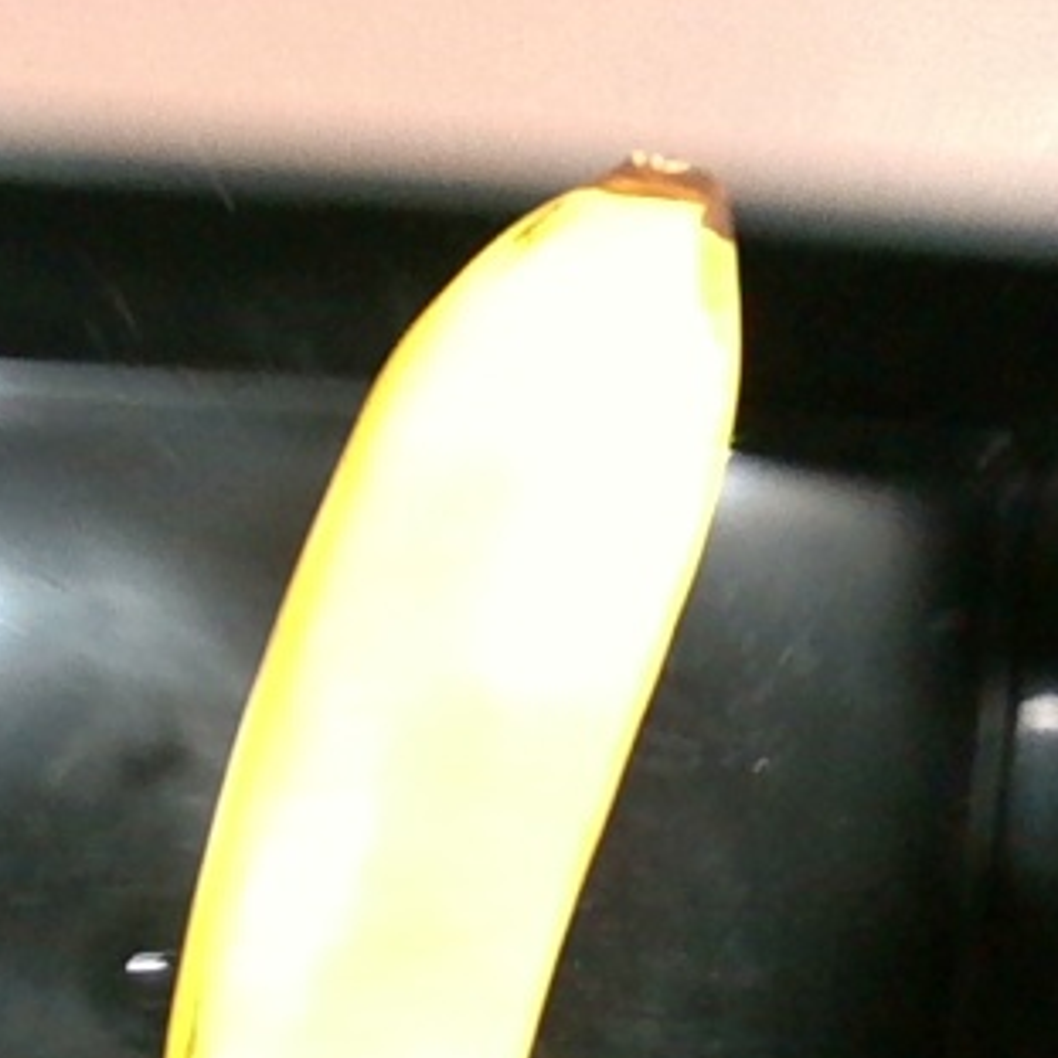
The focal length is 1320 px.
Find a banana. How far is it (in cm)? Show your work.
Position in the image: (450, 879)
Opposite edges: (223, 790), (594, 859)
Size in pixels = sqrt((594 - 223)**2 + (859 - 790)**2) = 377 px
Real size ~ 3.6 cm
Depth = focal length * real size / size in pixels = 1320 * 3.6 / 377 = 12.6 cm
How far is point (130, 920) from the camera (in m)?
0.241
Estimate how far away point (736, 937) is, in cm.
24.2
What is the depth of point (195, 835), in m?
0.240
